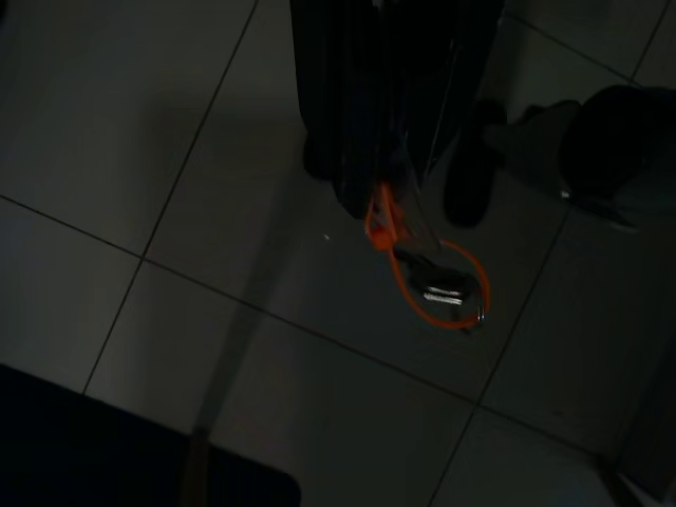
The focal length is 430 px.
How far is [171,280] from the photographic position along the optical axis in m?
0.692

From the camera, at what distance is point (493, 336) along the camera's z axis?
2.317ft

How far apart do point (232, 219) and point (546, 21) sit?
0.609 m

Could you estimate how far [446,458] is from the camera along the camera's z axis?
0.706 metres

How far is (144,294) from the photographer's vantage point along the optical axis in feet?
2.307

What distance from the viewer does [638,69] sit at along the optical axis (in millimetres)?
691

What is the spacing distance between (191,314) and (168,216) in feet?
0.543

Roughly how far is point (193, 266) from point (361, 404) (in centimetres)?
35.7

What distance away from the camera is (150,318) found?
2.282ft

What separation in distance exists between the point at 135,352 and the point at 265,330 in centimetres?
21.9

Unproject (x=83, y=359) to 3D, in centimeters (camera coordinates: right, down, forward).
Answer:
(-40.7, 17.8, 68.2)

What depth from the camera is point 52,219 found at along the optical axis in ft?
2.328

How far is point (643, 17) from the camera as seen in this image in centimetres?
69.7

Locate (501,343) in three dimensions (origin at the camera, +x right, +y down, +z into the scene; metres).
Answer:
(0.271, 0.158, 0.710)

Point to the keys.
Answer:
(442, 293)
